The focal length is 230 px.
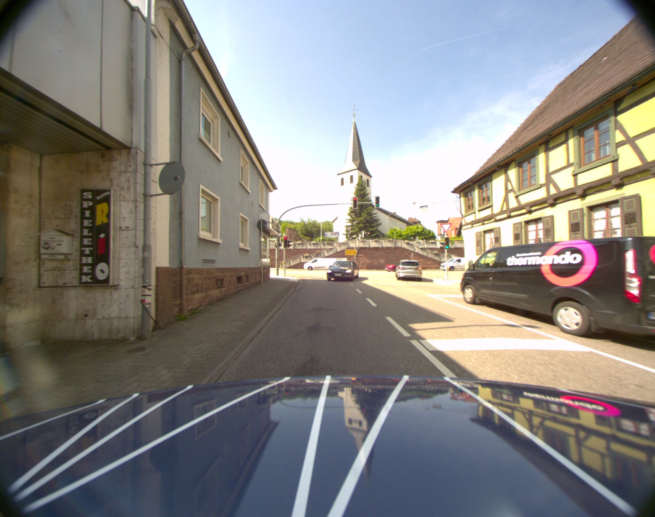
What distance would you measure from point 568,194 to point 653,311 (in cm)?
729

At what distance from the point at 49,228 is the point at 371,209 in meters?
47.4

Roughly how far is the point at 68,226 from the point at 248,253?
7.74 metres

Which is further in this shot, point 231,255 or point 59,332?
point 231,255

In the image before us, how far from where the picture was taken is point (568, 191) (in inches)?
333

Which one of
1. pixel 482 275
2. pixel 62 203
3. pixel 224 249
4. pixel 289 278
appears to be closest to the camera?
pixel 62 203

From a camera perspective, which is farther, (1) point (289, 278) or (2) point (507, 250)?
(1) point (289, 278)

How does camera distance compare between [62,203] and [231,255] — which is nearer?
[62,203]

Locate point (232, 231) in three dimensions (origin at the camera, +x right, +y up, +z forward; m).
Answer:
(-3.71, 1.16, 8.92)

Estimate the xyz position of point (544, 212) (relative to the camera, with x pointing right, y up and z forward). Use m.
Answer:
(9.00, 2.03, 9.58)

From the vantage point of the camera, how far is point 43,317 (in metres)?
3.28

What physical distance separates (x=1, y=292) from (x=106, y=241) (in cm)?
146

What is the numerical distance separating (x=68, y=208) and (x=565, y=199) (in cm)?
1389

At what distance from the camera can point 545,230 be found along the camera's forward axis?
972 cm

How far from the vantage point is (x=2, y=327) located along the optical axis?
3.22 meters

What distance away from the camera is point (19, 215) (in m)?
3.27

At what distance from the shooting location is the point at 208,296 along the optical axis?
6.56 m

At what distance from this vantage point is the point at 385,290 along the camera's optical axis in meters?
11.8

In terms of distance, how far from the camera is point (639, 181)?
261 inches

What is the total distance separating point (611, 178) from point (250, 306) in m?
12.1

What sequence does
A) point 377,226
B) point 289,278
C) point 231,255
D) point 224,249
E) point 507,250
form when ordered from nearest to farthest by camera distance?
point 224,249, point 231,255, point 507,250, point 289,278, point 377,226

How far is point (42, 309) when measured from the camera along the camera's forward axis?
327cm

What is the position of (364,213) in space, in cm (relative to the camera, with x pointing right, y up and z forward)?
(701, 943, 4580)
